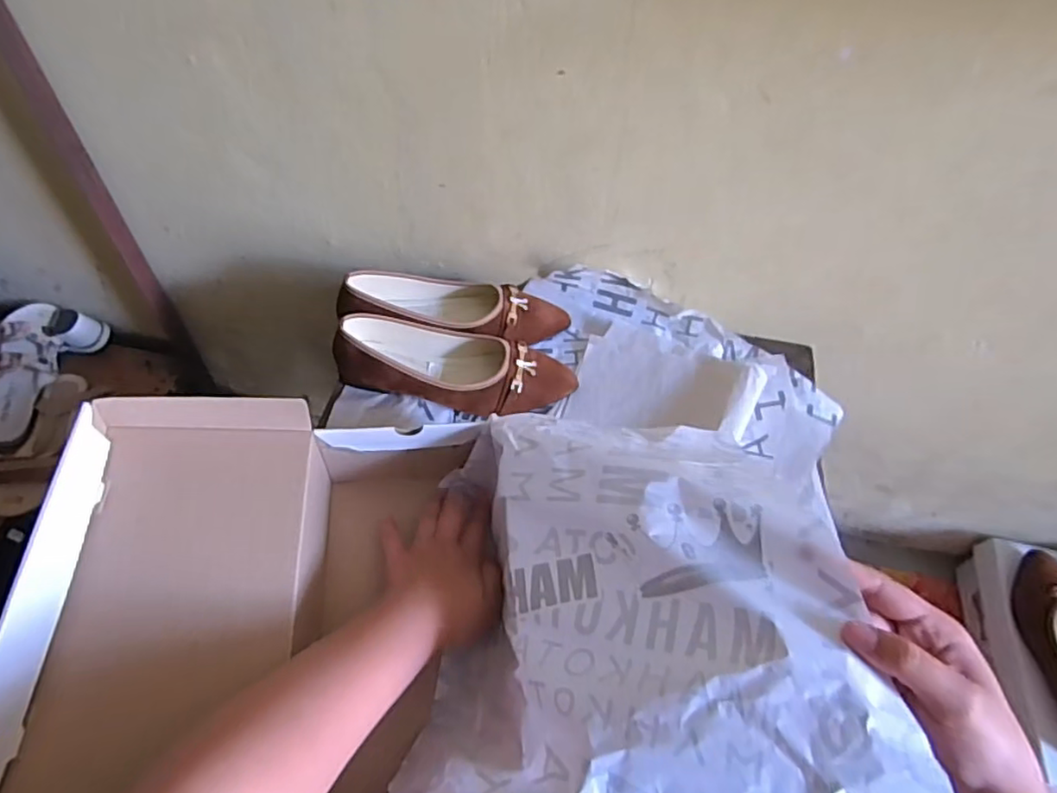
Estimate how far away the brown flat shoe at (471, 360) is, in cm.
62.3
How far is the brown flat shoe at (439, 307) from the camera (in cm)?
66.3
